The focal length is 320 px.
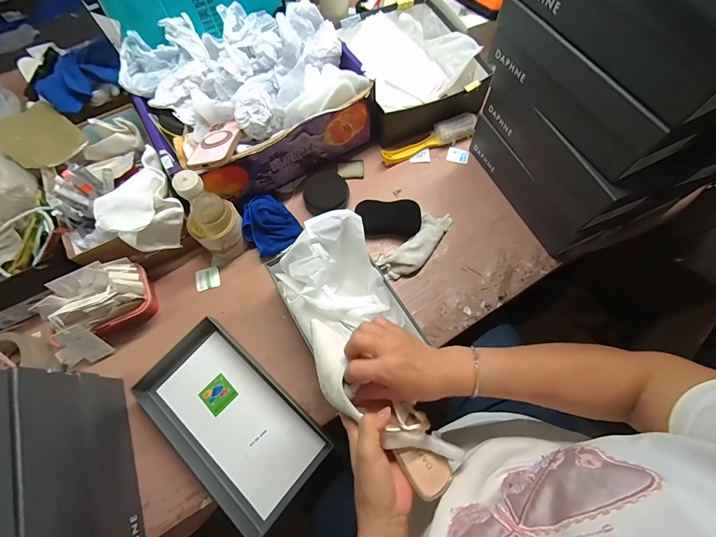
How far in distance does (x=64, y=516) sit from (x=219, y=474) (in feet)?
0.589

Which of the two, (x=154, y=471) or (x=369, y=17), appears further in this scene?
(x=369, y=17)

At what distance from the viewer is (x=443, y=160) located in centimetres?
70.5

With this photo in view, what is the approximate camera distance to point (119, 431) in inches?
20.01

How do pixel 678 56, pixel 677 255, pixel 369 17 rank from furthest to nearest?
pixel 677 255 → pixel 369 17 → pixel 678 56

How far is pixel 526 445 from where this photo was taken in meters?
0.364

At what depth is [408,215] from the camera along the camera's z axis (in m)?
0.635

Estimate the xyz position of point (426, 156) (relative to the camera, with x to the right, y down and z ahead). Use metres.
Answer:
(0.149, -0.243, 0.706)

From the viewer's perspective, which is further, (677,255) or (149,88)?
(677,255)

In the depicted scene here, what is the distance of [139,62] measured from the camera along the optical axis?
0.603 m

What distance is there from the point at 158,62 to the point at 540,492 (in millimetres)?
841

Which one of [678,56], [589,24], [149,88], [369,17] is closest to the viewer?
[678,56]

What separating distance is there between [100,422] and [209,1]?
730 mm

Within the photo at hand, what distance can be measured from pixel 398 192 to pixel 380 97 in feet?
0.898

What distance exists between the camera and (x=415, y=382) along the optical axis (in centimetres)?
34.5

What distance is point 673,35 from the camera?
0.305 metres

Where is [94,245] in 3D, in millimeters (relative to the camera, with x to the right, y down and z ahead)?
(-456, -40, 560)

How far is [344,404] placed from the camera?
36.7cm

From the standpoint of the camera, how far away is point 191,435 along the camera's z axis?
0.522 metres

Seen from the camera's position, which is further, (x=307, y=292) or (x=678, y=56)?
(x=307, y=292)

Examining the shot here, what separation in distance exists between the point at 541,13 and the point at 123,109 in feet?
2.416

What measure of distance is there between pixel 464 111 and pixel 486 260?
33.8 centimetres

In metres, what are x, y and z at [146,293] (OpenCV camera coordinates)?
(-0.364, 0.044, 0.558)
